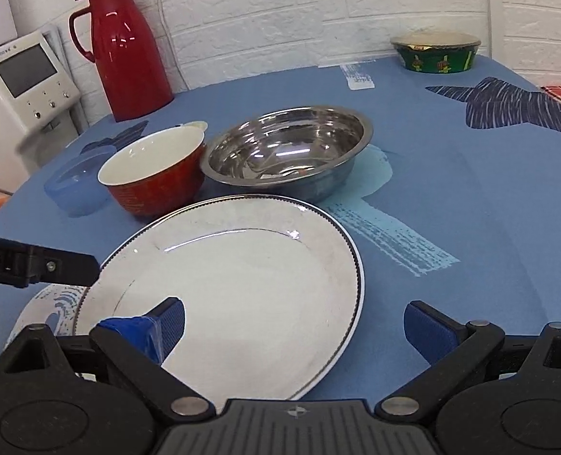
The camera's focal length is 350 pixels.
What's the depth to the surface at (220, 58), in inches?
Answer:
27.1in.
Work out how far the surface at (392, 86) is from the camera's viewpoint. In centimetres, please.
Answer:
48.1cm.
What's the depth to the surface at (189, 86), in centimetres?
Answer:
73.2cm.
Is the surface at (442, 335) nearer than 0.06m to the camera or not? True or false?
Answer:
False.
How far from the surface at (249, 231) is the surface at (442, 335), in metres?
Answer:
0.170m.
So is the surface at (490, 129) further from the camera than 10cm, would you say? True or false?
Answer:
True.
